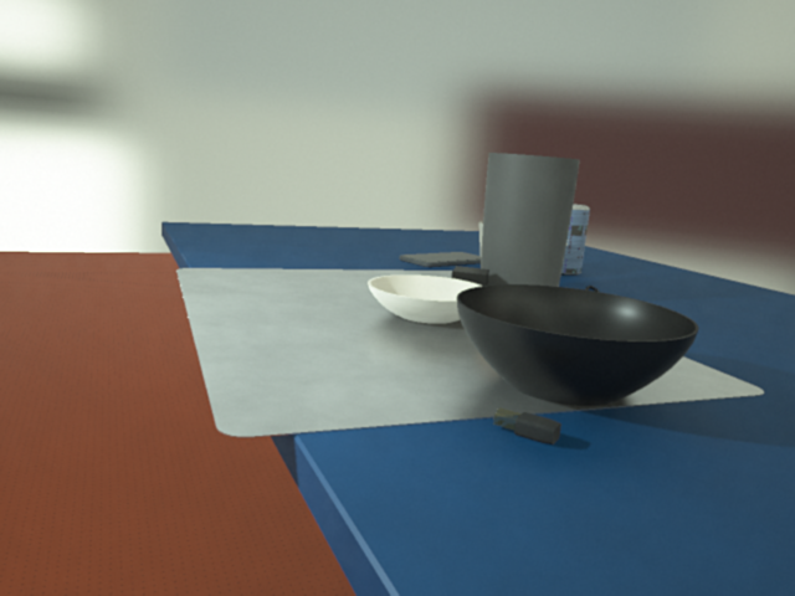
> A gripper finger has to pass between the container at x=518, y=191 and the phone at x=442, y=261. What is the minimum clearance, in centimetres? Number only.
16.6
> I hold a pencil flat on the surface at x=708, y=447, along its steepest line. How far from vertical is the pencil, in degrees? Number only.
90
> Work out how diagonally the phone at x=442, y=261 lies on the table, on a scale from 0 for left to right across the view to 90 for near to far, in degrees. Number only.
41
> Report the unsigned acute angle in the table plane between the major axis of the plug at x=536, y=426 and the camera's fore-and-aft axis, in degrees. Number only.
59
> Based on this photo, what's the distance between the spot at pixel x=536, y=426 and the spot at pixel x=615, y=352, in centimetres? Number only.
7.1
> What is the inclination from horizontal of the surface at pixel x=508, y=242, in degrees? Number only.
88
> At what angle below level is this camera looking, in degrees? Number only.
12
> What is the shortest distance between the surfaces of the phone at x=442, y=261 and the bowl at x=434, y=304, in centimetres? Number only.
26.0
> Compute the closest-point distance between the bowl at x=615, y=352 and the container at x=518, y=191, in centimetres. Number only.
19.1
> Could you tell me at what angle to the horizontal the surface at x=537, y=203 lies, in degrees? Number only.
88
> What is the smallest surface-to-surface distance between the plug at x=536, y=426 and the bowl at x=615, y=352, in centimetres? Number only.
3.4
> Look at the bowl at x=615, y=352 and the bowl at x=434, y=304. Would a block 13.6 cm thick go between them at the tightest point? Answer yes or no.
No
